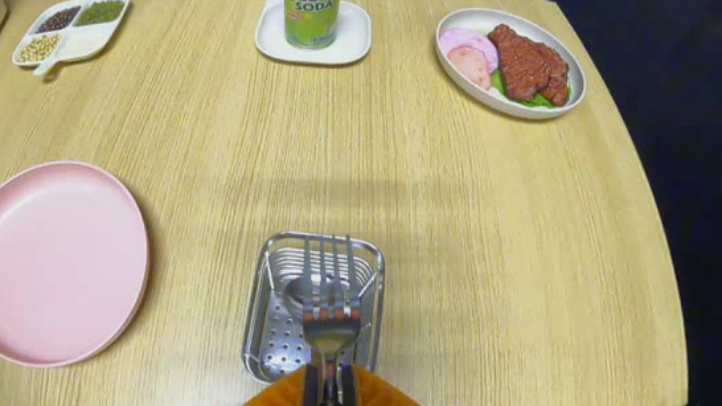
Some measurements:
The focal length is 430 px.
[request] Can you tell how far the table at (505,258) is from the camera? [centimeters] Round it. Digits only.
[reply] 37
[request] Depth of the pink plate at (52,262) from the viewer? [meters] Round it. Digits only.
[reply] 0.31
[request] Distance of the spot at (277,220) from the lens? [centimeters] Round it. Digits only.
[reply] 37
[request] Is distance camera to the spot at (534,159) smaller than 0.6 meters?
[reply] yes
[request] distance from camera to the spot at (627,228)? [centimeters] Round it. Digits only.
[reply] 40
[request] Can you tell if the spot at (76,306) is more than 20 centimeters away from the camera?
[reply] yes
